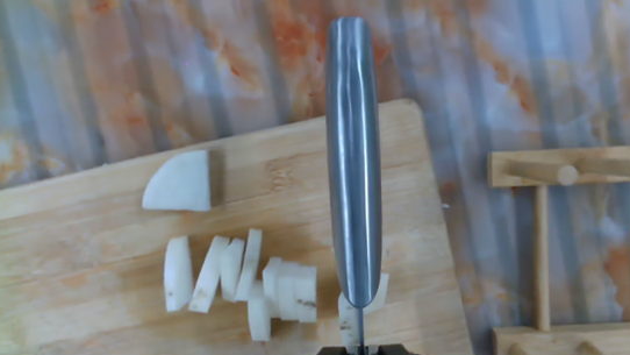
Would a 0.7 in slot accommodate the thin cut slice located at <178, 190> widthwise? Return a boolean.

false

